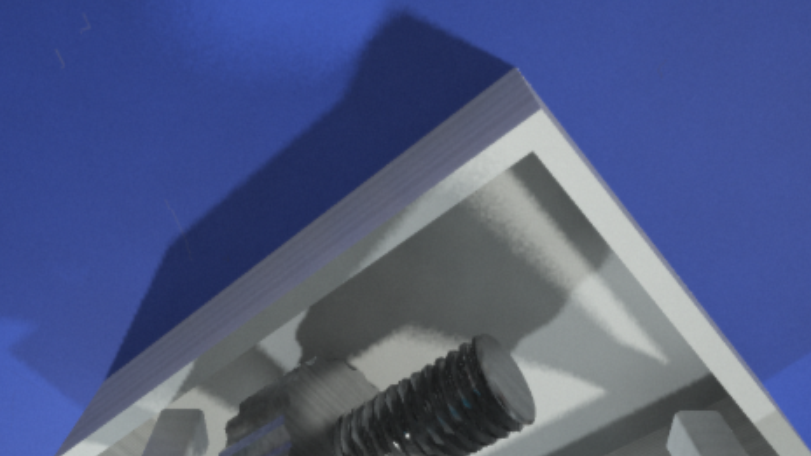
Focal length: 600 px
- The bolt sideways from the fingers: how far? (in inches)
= left by 0.4
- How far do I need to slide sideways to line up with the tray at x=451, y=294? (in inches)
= right by 0.1
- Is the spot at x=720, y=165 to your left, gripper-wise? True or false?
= False
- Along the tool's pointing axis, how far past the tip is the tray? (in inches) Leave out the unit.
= 0.5
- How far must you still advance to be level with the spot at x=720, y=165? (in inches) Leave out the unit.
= 0.5
